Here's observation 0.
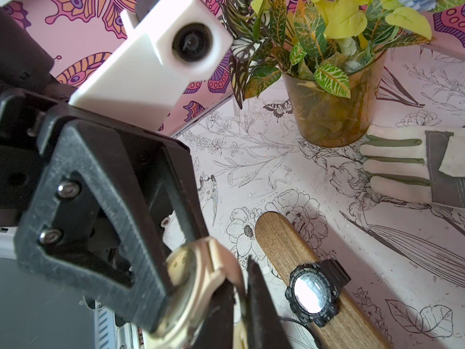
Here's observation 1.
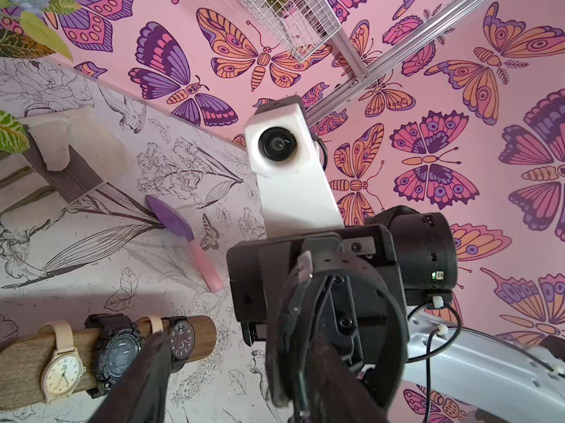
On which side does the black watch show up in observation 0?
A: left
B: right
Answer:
B
